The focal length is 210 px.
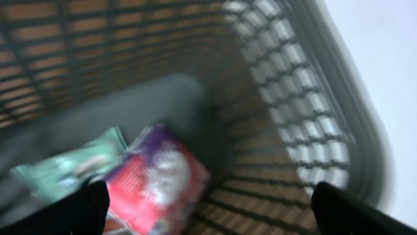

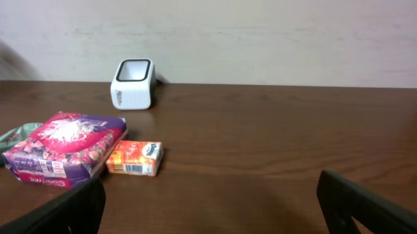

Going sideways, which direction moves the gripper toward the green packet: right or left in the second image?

left

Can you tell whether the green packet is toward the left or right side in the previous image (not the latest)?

left

